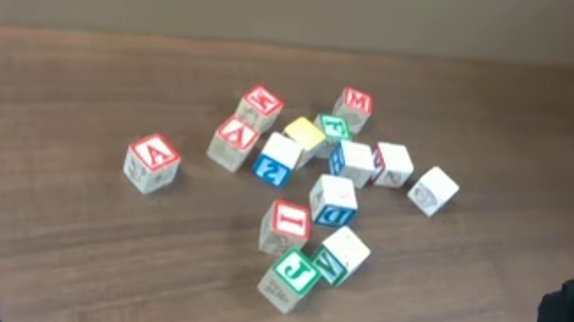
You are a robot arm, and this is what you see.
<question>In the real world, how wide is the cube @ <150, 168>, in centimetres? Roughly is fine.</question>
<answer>Edge to edge, the cube @ <150, 168> spans 4cm.</answer>
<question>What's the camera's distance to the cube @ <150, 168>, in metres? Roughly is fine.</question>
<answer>Relative to the camera, the cube @ <150, 168> sits at a depth of 0.43m.</answer>
